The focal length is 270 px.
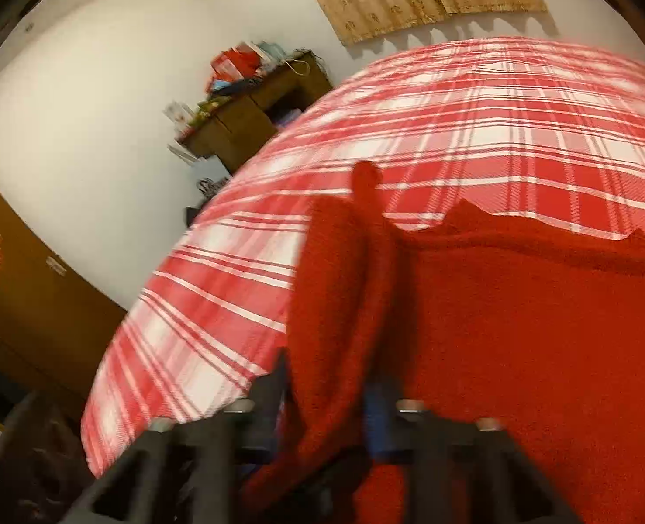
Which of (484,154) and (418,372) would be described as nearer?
(418,372)

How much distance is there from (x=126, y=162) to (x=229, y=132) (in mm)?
778

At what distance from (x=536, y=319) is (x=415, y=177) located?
0.575 feet

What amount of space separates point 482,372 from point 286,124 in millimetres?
1932

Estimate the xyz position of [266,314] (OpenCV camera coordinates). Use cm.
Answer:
(-4.8, 4.5, 22.3)

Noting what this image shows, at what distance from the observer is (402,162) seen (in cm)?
26.2

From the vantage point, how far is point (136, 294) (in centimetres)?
153.6

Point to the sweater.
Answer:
[340,290]

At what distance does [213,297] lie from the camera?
0.28 m

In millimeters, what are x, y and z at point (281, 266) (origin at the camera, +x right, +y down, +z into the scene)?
(-39, 4, 256)

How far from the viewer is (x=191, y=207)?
1779mm

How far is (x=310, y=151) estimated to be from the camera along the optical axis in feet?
1.31

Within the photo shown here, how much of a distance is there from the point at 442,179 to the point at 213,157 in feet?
5.70

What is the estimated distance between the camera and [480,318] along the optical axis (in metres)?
0.11

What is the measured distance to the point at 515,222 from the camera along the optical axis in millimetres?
138

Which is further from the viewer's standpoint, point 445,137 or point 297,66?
point 297,66

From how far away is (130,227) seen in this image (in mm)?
1467

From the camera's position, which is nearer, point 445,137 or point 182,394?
point 182,394

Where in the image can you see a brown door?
(14, 282)
